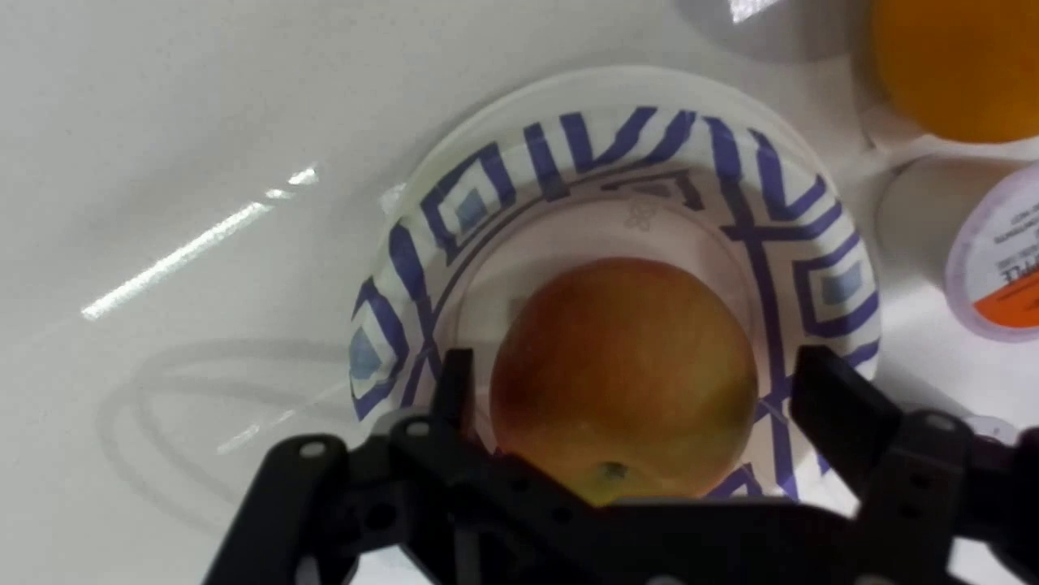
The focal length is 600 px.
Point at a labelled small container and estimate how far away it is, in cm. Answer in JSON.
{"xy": [998, 252], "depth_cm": 14.8}
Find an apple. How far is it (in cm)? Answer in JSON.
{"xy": [621, 358], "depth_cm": 14.7}
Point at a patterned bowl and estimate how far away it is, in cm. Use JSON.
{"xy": [487, 191], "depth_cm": 14.4}
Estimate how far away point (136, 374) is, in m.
0.203
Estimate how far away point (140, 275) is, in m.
0.188
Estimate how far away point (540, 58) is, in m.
0.166
